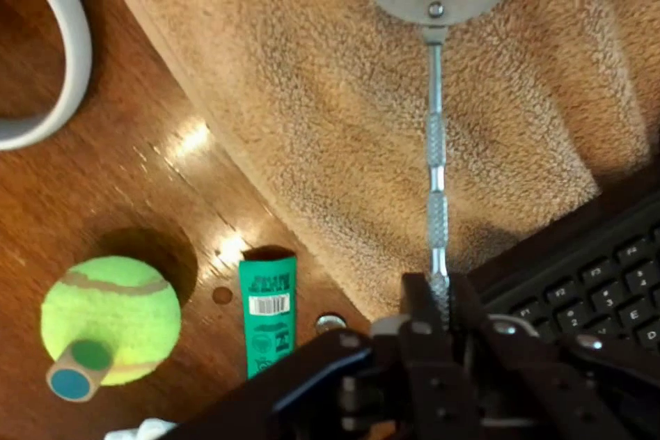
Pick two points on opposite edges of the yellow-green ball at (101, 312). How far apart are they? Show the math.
Actual size ≈ 6.2 cm
Edge pixels: (52, 287), (172, 348)
Size in the image = √((172 − 52)² + (348 − 287)²) = 135 px
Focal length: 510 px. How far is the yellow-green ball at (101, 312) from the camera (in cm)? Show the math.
Depth = focal length × actual size ÷ size in the image = 510 × 6.2 ÷ 135 = 23.4 cm
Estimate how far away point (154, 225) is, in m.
0.273
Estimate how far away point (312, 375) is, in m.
0.106
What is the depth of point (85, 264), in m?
0.248
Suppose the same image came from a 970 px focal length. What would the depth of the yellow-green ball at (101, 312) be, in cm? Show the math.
Depth = focal length × actual size ÷ size in the image = 970 × 6.2 ÷ 135 = 44.5 cm
